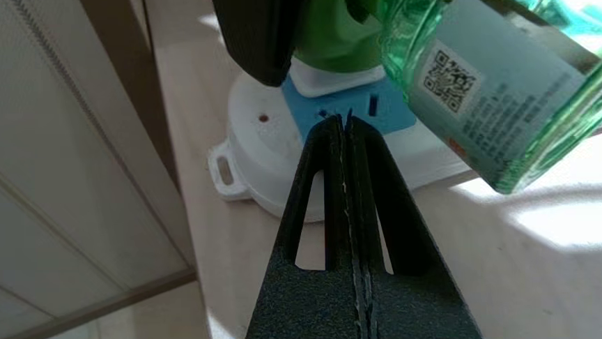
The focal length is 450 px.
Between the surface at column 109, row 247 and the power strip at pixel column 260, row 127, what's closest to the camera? power strip at pixel column 260, row 127
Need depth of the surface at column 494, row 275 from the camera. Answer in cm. 14.5
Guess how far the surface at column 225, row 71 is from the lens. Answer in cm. 21.3
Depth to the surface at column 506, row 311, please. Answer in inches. 5.5
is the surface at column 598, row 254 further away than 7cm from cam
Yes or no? Yes
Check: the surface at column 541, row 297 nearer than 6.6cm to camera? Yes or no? No
